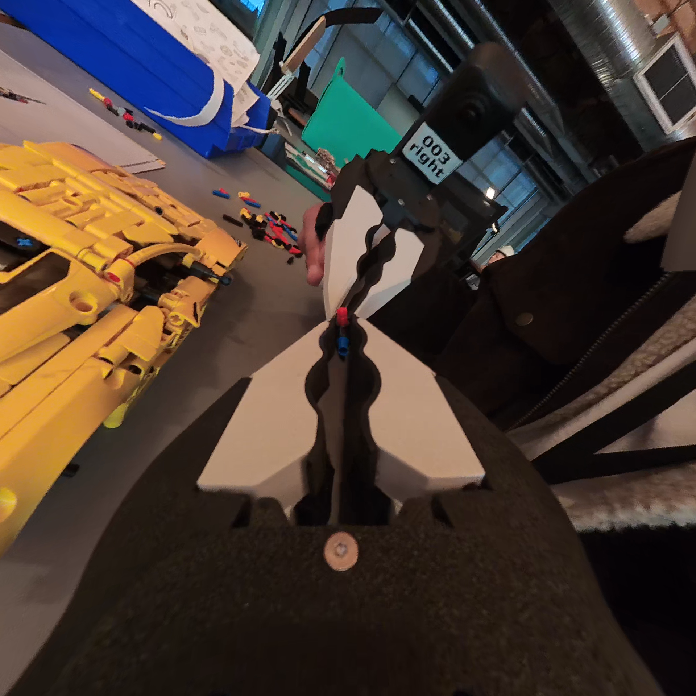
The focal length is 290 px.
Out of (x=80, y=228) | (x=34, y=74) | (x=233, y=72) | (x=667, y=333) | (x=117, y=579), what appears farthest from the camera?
(x=233, y=72)

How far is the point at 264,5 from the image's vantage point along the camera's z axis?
4.91 metres

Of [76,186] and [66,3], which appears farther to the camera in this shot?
[66,3]

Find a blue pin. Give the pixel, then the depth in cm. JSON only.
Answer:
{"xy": [342, 344], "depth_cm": 13.4}

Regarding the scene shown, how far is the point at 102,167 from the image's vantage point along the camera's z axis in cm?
19.4

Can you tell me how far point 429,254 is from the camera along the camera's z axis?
0.701 feet

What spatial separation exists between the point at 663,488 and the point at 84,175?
0.35 m

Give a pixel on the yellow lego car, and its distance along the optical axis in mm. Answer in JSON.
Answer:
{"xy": [94, 263], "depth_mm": 116}

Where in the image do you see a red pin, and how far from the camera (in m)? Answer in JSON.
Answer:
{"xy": [342, 315], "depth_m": 0.137}

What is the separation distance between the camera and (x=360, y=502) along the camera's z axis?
181 millimetres

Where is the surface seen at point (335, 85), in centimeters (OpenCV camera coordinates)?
(-5.0, -101.6, 112.9)

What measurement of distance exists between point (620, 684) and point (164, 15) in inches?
27.99

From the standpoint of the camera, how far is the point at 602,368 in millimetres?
214

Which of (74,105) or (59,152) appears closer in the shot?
(59,152)

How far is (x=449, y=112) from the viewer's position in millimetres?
185

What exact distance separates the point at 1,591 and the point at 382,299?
0.620ft

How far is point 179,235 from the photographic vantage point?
0.20 m

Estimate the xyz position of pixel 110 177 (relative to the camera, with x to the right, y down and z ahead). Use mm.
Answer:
(-158, -113, 194)

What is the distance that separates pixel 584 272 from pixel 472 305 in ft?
0.45

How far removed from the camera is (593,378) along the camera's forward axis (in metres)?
0.22

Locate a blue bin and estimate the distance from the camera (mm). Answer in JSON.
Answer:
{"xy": [150, 67], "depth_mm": 371}
